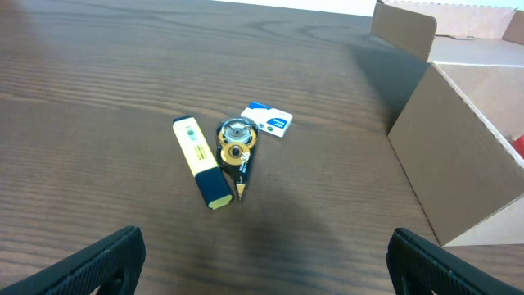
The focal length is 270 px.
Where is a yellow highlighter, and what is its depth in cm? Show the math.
Pixel: (211, 183)
Edges: (190, 166), (212, 155)
Size in the image = √((212 − 190)² + (166 − 155)²) = 25 px
True size ≈ 2.3 cm
Depth = focal length × true size ÷ size in the image = 270 × 2.3 ÷ 25 = 24.8 cm
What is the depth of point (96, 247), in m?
0.074
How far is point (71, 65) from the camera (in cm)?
36.4
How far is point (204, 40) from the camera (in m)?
0.435
